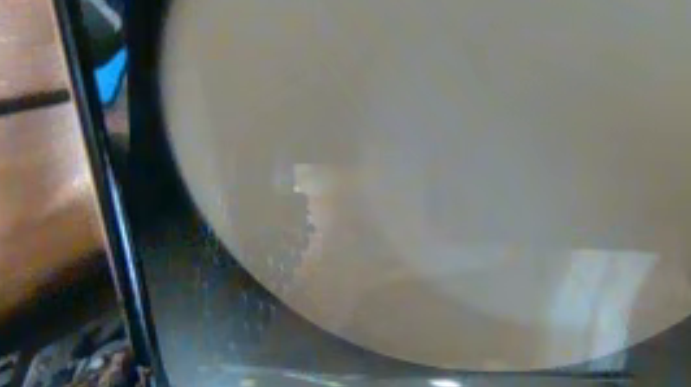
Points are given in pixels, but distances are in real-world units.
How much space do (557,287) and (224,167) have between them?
0.036m

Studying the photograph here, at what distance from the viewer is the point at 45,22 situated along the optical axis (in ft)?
1.205

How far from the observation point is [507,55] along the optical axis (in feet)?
0.251

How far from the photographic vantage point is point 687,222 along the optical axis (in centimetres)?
8.2

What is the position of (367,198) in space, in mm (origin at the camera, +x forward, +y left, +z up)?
(87, -3, 0)

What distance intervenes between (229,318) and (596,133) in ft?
0.148

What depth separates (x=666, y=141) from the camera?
0.256 ft

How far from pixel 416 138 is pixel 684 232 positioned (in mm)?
29

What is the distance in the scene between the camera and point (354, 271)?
92 mm

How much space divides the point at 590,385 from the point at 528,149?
0.031m

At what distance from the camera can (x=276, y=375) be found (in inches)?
3.97

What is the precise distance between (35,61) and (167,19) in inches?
12.57

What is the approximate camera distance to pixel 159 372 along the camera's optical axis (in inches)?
4.05

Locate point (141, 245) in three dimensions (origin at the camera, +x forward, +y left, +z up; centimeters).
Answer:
(9.4, 2.1, -0.5)

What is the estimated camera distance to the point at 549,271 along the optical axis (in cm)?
8.8

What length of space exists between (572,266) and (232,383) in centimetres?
4.2

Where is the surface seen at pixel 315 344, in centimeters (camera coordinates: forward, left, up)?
(9.8, 0.3, -1.7)

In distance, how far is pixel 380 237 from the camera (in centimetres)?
8.9
